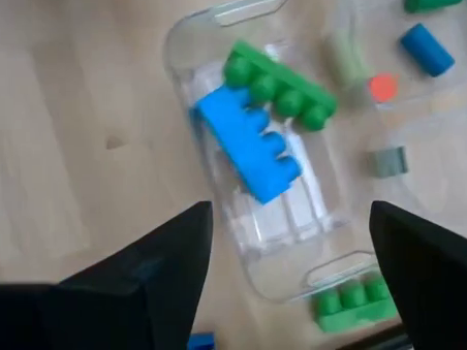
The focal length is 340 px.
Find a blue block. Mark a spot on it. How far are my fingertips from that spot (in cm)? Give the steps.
Where the fingertips would meet: at (297, 221), depth ≈ 10.9 cm
Blue block: at (253, 149), depth ≈ 35.0 cm
Ahead = object depth − fingertip depth = 35.0 − 10.9 = 24.1 cm
Right of the fingertips ≈ -2.2 cm
Down from the fingertips ≈ -3.5 cm
Distance = √(ahead² + right² + down²) = √(24.1² + (-2.2)² + (-3.5)²) = 24.5 cm
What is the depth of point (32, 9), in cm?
35.1
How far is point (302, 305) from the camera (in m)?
0.395
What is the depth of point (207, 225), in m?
0.094
